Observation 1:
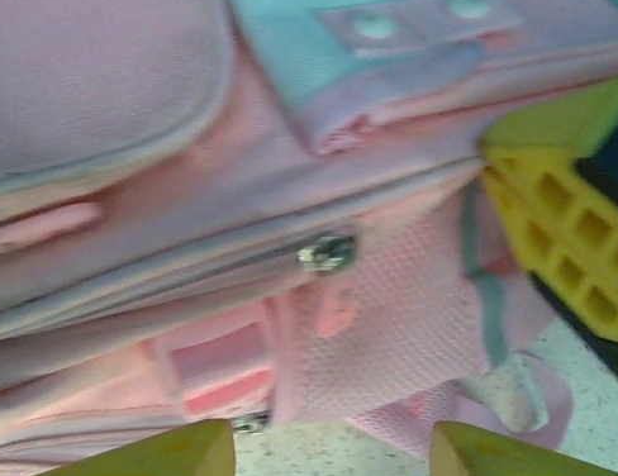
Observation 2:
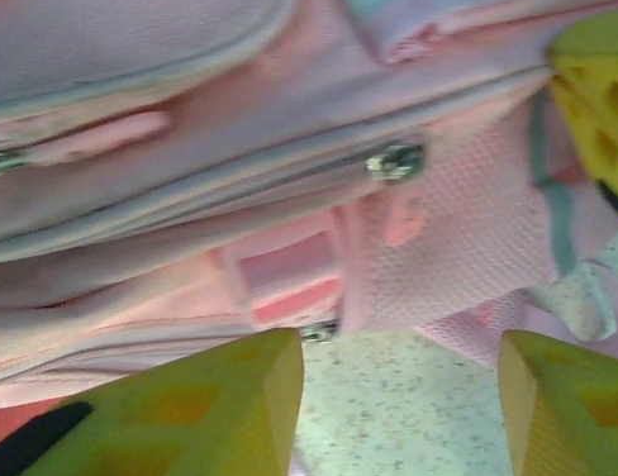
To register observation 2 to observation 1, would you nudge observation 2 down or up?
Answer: Down.
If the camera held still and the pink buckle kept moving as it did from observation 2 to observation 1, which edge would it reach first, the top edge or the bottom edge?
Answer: The bottom edge.
